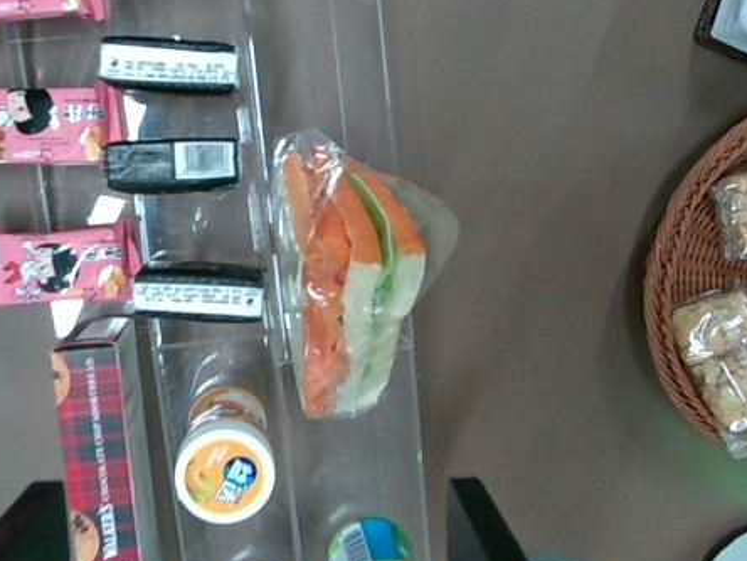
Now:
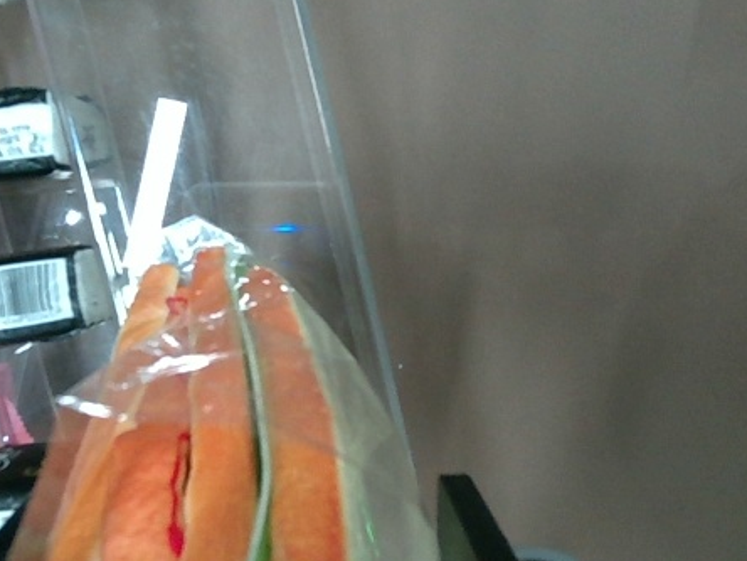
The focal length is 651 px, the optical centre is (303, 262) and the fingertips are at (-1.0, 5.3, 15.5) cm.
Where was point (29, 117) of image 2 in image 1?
[224, 59]
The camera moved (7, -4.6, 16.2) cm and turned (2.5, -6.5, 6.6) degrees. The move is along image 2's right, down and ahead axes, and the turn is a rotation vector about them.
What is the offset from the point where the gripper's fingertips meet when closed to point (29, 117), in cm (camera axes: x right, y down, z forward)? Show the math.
Match in image 1: (224, 59)
Lens distortion: small
Without the rotation = (224, 59) rotated by (-2.5, 6.5, -6.6) degrees = (278, 97)
Shift in x = 278 - 29 = 249 px
Pixels from centre = 278 - 303 = -25 px
Depth = (focal length · move right - pixels from centre · move ahead) / shift = (651 · 7 - (-25) · 16.2) / 249 = (4557 - (-405)) / 249 = 4962 / 249 = 19.9 cm
Right of the camera = (x - centre x) · depth / focal length = (29 - 303) · 19.9 / 651 = -8.4 cm
Down from the camera = (y - centre y) · depth / focal length = (117 - 262) · 19.9 / 651 = -4.4 cm
Offset = (right, down, depth) - fingertips = (-8.4, -4.4, 19.9) - (-1.0, 5.3, 15.5) = (-7.4, -9.7, 4.4) cm
If I closed now, would that point be between the fingertips? no
